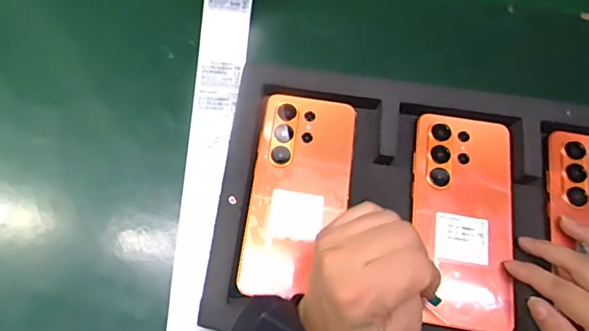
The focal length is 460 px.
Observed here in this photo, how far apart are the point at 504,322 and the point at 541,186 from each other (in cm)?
11.7

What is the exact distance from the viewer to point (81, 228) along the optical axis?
0.370m

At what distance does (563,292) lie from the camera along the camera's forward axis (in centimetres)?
34.0

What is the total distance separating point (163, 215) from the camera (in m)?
0.387

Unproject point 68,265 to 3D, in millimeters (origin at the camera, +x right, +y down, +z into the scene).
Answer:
(-184, 82, 361)

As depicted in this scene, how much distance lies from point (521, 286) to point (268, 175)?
20.6cm

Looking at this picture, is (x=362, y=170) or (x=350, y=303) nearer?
(x=350, y=303)

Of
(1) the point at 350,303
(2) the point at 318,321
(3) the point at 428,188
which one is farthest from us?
(3) the point at 428,188

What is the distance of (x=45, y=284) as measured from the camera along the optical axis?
0.355 metres

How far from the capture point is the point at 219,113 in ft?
1.354

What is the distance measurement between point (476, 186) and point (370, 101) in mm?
110

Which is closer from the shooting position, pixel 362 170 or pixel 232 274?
pixel 232 274

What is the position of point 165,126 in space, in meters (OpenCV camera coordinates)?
(-0.117, -0.035, 0.408)

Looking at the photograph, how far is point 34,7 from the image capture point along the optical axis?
0.435m

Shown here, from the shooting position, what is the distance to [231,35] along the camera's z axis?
0.433 m

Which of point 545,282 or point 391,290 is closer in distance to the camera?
point 391,290

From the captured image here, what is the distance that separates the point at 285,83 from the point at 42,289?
0.861 ft

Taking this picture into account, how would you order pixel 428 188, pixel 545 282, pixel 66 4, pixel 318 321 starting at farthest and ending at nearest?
pixel 66 4
pixel 428 188
pixel 545 282
pixel 318 321

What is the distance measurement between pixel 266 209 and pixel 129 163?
0.130 metres

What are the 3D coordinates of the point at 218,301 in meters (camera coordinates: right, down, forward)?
(-0.057, 0.101, 0.341)

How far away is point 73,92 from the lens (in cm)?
40.9

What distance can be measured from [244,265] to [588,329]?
0.233 metres

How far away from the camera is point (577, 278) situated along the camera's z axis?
13.88 inches
